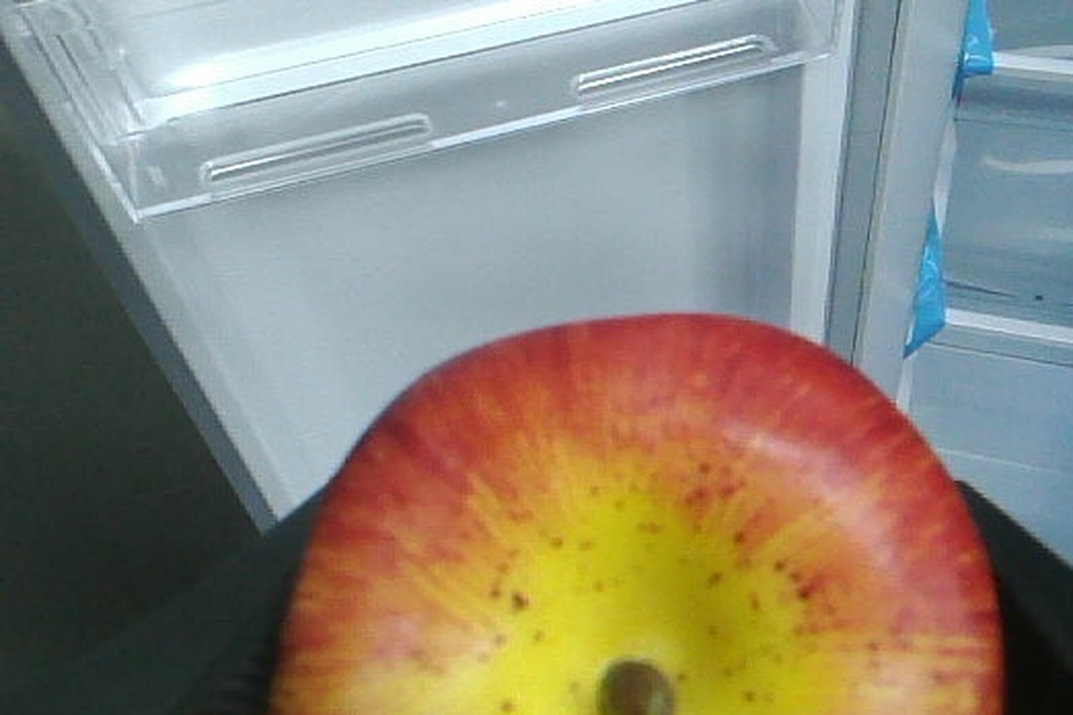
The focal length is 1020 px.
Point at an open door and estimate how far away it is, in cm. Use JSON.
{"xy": [516, 268], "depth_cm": 49.9}
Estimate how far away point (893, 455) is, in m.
0.09
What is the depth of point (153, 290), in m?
0.40
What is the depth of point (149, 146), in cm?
35.7
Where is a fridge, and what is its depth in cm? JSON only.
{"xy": [1069, 432], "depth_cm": 120.6}
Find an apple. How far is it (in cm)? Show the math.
Location: (640, 537)
Endpoints: (301, 568), (989, 568)
Apparent size = 989 − 301 = 688 px
Real size ≈ 6.0 cm
Depth = focal length × real size / apparent size = 1020 × 6.0 / 688 = 8.9 cm
